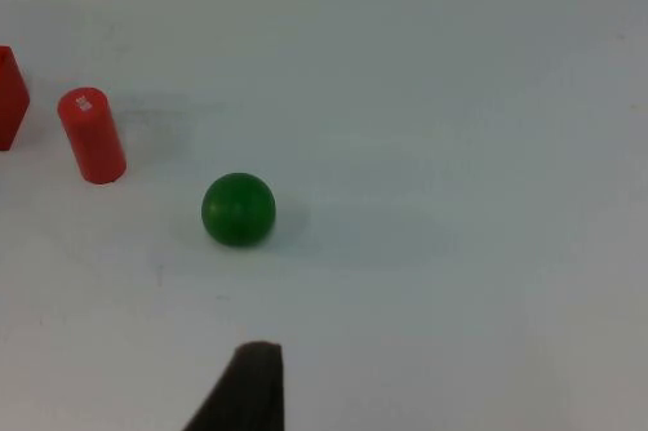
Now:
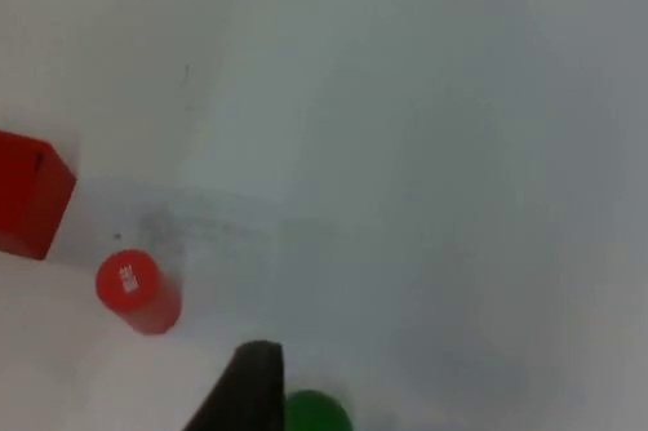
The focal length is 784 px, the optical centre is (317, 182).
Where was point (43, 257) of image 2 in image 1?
[7, 149]
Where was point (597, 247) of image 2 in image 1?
[439, 89]
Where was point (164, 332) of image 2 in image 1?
[113, 181]
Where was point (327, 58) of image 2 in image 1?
[220, 9]
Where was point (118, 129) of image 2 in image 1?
[60, 67]
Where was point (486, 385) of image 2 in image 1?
[373, 178]
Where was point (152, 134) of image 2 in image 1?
[89, 67]
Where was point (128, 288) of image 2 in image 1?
[84, 108]
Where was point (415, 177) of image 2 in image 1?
[298, 67]
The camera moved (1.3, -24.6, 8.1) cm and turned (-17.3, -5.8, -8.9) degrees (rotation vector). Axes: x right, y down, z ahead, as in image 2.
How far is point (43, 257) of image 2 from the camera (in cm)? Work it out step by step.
Same point in image 1: (7, 149)
Lens distortion: small
Corrected for the turn = (7, 149) rotated by (17.3, 5.8, 8.9) degrees = (106, -137)
Shift in y = -137 - 257 = -394 px
Pixels from centre = -137 - 182 = -319 px
Depth = (focal length * move down - pixels from centre * move ahead) / shift = (784 * (-24.6) - (-319) * 8.1) / (-394) = (-19286.4 - (-2583.9)) / (-394) = -16702.5 / (-394) = 42.4 cm
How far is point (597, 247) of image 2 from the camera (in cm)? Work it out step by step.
Same point in image 1: (439, 89)
Lens distortion: small
Corrected for the turn = (439, 89) rotated by (17.3, 5.8, 8.9) degrees = (570, -143)
Shift in y = -143 - 247 = -390 px
Pixels from centre = -143 - 182 = -325 px
Depth = (focal length * move down - pixels from centre * move ahead) / shift = (784 * (-24.6) - (-325) * 8.1) / (-390) = (-19286.4 - (-2632.5)) / (-390) = -16653.9 / (-390) = 42.7 cm
